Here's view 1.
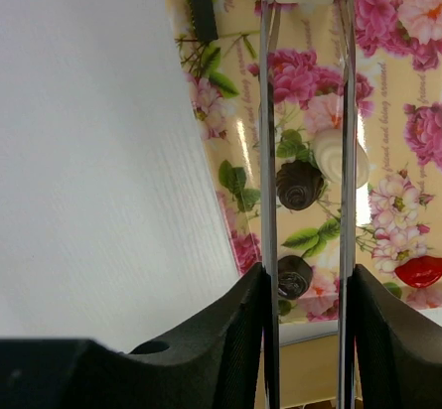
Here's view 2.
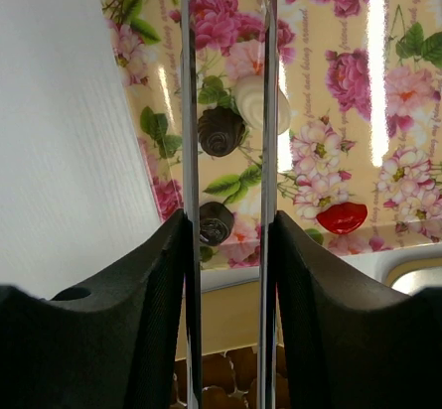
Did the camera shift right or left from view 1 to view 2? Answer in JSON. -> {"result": "right"}
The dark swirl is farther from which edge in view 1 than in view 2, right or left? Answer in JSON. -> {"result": "left"}
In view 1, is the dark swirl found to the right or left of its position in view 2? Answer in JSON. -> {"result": "right"}
